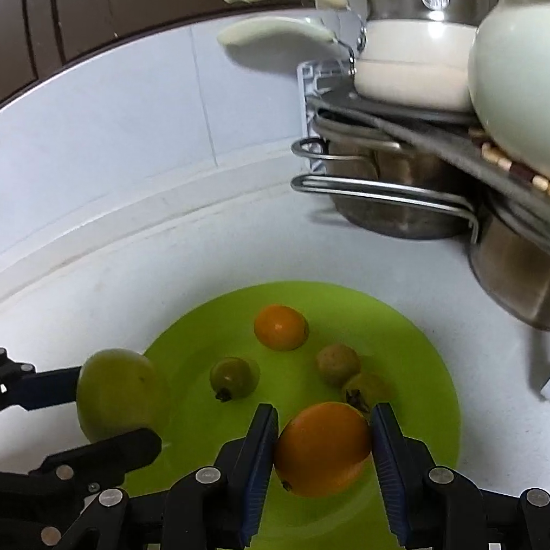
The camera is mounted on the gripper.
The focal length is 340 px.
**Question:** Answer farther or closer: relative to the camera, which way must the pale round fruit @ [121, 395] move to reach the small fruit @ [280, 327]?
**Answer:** farther

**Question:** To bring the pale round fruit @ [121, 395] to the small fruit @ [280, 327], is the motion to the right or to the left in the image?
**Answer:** right

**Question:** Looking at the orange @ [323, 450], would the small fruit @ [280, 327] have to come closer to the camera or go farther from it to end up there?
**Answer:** closer

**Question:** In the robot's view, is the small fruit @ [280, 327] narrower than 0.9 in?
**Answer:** no

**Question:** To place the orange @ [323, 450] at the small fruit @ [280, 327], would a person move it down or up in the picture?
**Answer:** up

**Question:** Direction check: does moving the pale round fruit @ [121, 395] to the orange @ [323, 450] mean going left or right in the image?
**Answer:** right

